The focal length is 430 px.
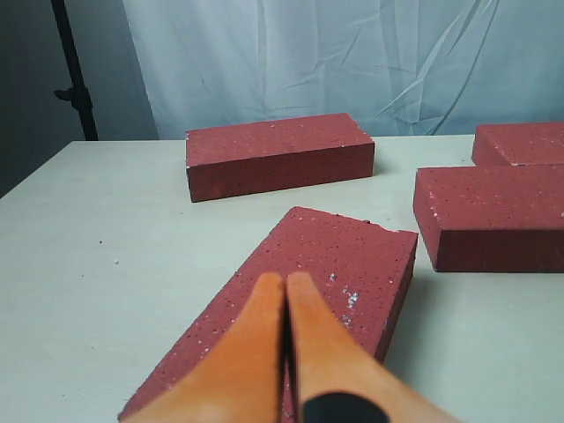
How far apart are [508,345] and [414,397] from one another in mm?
320

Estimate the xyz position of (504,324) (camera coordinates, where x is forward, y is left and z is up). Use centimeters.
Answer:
(34.9, -17.8, -10.6)

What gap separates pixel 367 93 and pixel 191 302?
0.47 meters

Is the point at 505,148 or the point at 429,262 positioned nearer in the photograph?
the point at 429,262

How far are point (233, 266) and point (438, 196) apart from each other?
213mm

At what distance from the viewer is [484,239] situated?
0.38 m

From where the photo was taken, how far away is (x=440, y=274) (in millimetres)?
403

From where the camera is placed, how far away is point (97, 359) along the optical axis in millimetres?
339

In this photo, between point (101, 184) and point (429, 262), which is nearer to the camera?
point (429, 262)

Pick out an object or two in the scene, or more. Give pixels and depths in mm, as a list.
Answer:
- angled brick (352,256): 355 mm

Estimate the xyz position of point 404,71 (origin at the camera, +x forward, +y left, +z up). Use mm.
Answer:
(683, -194, 188)

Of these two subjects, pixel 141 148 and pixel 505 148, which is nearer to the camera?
pixel 505 148

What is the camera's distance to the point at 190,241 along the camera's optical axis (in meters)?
0.47

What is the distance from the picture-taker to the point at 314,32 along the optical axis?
0.67 meters

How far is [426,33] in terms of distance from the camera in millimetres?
652

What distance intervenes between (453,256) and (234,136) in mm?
314

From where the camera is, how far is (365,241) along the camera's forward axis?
37.1 cm

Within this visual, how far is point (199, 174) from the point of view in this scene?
51.4cm
